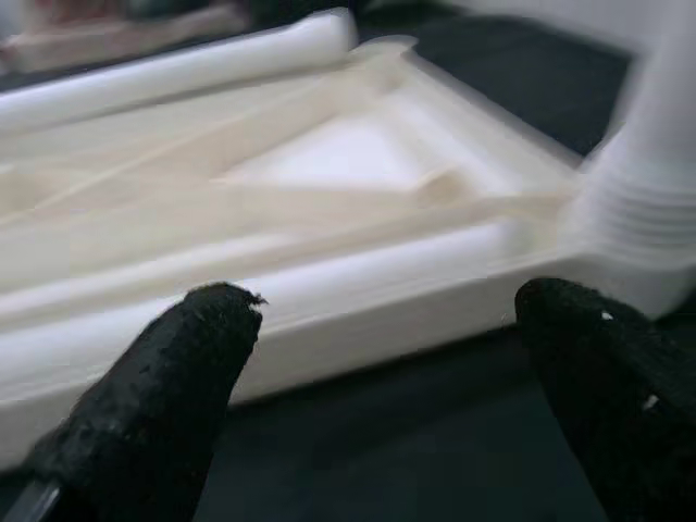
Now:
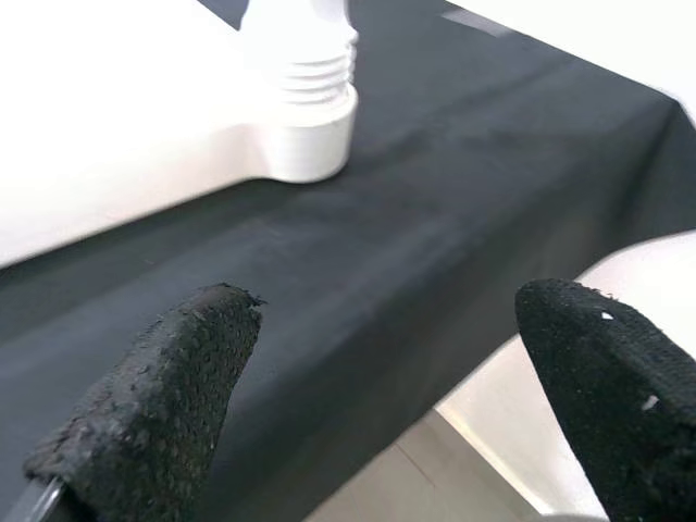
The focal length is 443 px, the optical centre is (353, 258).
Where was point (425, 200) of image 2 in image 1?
out of view
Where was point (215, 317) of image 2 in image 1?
on the gripper
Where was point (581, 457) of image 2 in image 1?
on the gripper
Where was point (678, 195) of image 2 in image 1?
out of view
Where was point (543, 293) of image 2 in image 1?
on the gripper
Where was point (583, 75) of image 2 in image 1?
out of view
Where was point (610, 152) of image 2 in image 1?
out of view
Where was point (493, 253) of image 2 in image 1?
out of view
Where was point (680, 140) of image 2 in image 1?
out of view
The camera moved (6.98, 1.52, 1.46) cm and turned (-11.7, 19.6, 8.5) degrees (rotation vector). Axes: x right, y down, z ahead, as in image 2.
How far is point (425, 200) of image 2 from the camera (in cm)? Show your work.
Match in image 1: out of view, so can't triangulate
Depth ≈ 24.6 cm
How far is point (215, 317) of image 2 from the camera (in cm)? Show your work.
Match in image 1: it moves with the camera, so can't triangulate
Depth ≈ 8.3 cm
